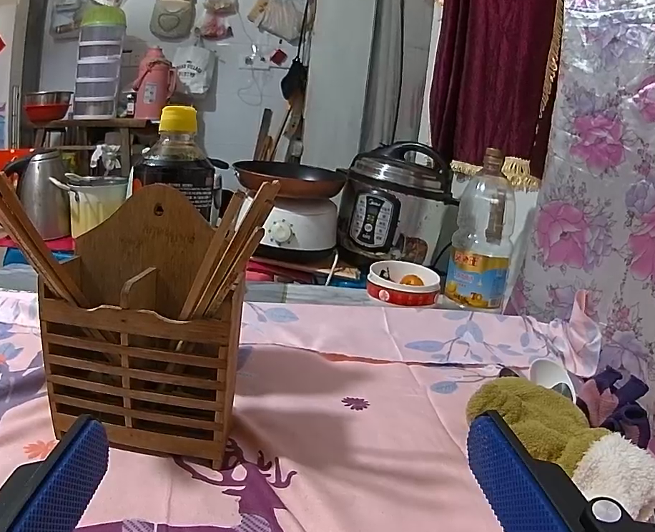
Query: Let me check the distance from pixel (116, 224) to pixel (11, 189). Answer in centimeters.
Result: 10.0cm
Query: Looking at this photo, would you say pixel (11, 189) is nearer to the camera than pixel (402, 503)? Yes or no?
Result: yes
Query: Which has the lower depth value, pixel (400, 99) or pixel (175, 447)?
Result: pixel (175, 447)
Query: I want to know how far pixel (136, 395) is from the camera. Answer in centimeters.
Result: 28.0cm
